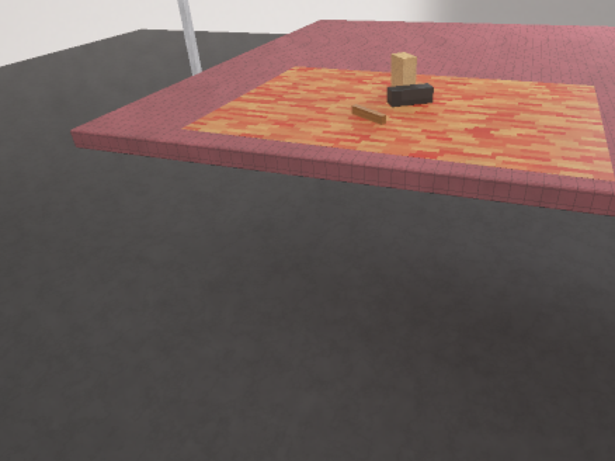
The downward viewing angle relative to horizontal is 33°.
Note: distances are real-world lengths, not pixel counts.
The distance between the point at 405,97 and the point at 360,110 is 3 inches.
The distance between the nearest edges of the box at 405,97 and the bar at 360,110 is 2 inches.
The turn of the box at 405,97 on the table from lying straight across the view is 9°.
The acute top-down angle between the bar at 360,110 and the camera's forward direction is 32°.
